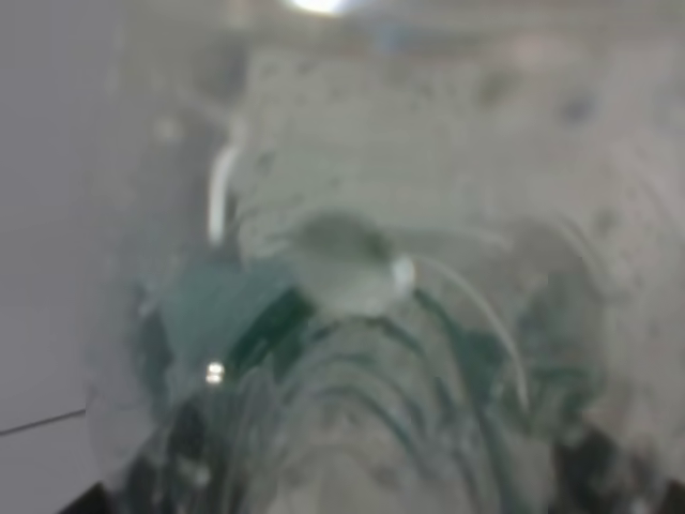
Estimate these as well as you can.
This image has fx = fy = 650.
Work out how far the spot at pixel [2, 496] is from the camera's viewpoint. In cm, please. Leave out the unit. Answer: 50.6
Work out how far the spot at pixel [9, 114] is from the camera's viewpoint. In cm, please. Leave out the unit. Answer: 41.0
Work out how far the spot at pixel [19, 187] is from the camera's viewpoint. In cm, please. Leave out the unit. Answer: 42.5
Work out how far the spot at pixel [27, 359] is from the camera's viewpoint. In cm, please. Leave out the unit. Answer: 46.7
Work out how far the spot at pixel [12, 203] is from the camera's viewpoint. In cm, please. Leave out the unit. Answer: 42.9
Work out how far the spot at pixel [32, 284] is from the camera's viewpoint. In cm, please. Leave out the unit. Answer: 45.1
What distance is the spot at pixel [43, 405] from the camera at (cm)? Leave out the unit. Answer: 47.4
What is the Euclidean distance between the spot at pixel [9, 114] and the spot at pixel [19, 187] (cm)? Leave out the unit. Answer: 4.7
